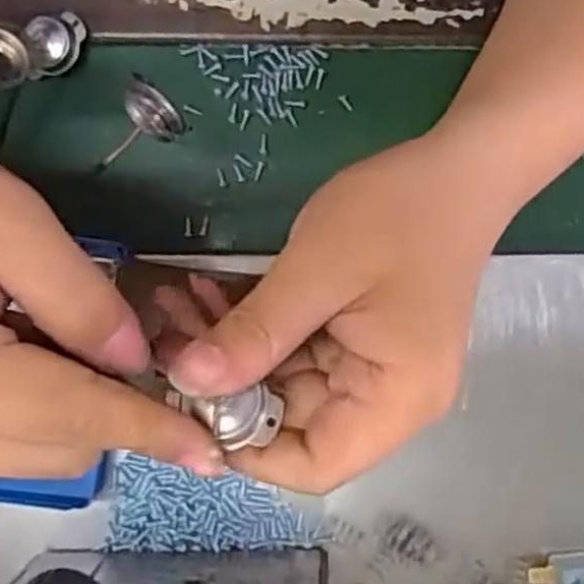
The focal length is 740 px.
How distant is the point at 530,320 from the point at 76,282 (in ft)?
0.695

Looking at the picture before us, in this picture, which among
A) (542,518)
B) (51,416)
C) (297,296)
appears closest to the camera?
(51,416)

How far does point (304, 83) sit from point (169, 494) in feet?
0.652

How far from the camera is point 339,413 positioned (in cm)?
21.9

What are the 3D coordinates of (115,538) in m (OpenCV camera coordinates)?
(-0.076, 0.106, 0.335)

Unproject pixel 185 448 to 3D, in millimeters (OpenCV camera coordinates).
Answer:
(-29, 42, 209)

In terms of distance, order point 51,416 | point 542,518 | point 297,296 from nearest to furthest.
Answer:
point 51,416
point 297,296
point 542,518

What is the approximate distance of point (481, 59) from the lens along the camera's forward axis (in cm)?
30.0

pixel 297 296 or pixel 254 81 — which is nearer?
pixel 297 296

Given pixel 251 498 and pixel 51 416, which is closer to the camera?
pixel 51 416

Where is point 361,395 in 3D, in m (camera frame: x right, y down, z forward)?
(0.021, 0.030, 0.220)

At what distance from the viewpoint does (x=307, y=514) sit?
1.096ft

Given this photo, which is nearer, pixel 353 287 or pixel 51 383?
pixel 51 383

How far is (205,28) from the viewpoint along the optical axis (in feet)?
1.155

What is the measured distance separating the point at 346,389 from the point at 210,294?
59mm

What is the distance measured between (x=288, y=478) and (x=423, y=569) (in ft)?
0.441

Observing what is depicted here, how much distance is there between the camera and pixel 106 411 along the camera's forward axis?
0.657 feet

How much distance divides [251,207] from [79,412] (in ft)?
0.571

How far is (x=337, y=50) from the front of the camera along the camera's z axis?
0.353m

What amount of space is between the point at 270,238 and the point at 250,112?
0.203ft

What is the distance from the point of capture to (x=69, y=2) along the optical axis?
349 millimetres

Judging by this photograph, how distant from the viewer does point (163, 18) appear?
13.86 inches

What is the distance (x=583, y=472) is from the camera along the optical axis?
1.099 ft
